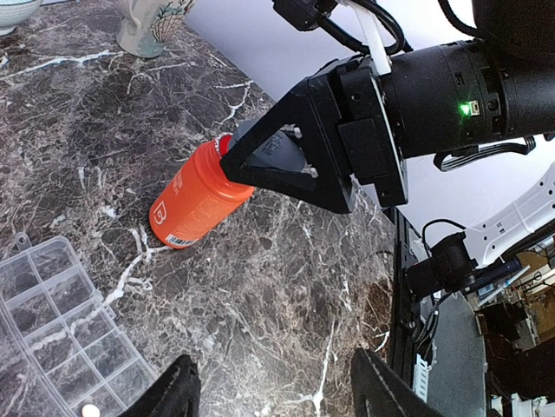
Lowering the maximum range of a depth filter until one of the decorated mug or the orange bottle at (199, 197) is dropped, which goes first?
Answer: The decorated mug
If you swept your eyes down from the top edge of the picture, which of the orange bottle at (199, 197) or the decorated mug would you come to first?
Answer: The decorated mug
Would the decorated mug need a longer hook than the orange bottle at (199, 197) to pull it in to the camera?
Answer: Yes
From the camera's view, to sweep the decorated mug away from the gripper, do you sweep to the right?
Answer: No
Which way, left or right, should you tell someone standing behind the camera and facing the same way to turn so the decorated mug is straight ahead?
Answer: Left
